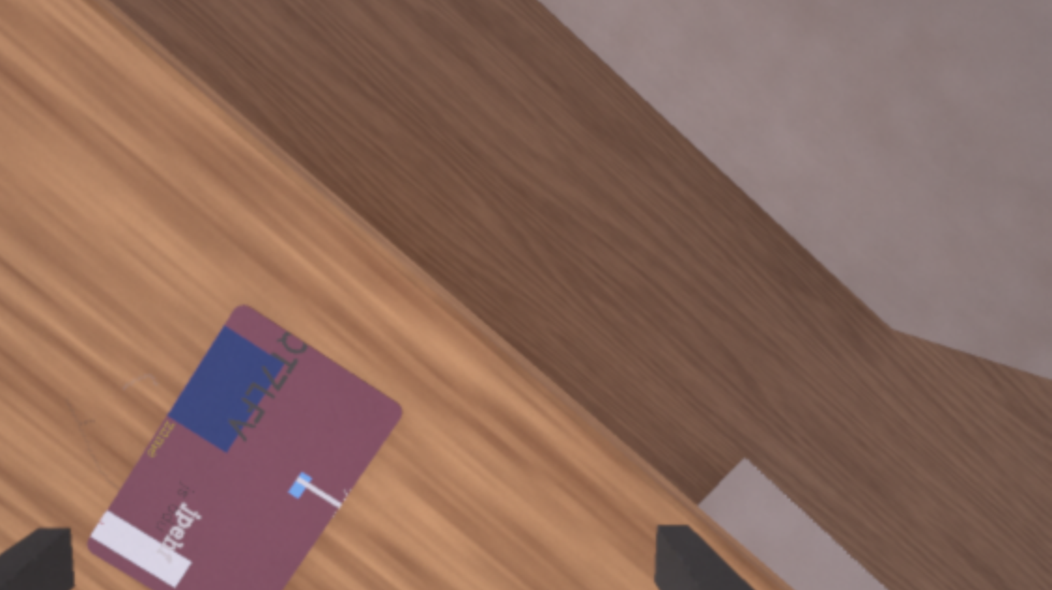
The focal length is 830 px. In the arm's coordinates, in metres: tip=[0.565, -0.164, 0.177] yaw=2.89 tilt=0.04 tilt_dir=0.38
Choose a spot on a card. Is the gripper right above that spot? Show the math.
Card: pixel (243, 475)
Spot straight below the gripper: (409, 388)
Offset right in the image ≈ -0.046 m
Offset up in the image ≈ -0.024 m
Image right, in the arm's axes = (cos(yaw), sin(yaw)) = (cos(2.89), sin(2.89)) = (-0.969, 0.249)
Image up, in the arm's axes = (-sin(yaw), cos(yaw)) = (-0.249, -0.969)
Move = offset right × image right + offset up × image up = -0.046 × (-0.969, 0.249) + (-0.024) × (-0.249, -0.969) = (0.051, 0.012) m
New position = tip + move = (0.565, -0.164) + (0.051, 0.012) = (0.616, -0.152) m
Length of the move = √(0.051² + 0.012²) = 0.052 m
Lined up (within 0.02 m)? 0.052 ≥ 0.02, so no
